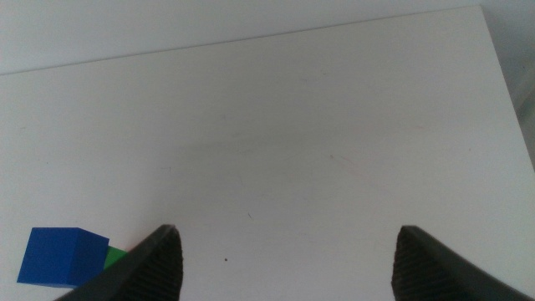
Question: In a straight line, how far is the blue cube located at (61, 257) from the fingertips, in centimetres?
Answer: 32.1

